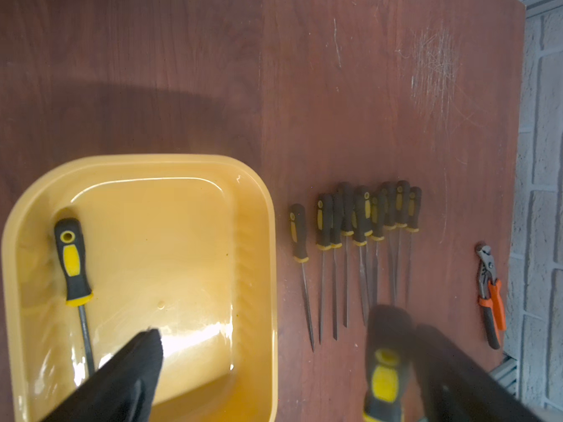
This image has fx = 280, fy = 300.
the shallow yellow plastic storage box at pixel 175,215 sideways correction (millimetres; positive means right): -103
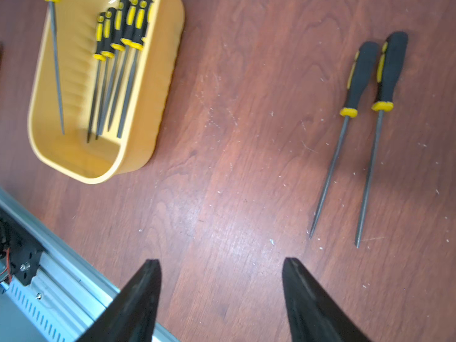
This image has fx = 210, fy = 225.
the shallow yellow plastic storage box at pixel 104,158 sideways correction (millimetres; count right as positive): -168
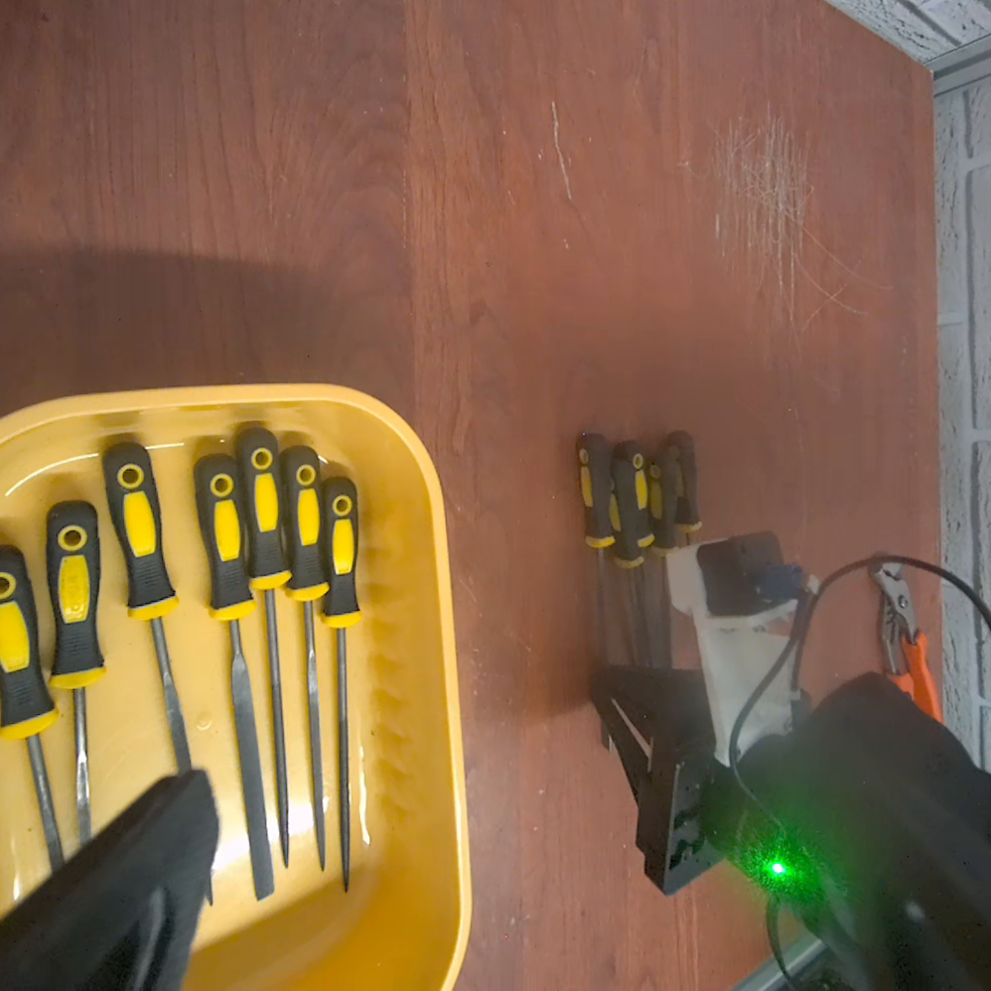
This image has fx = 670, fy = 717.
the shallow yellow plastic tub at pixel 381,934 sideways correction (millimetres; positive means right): -64
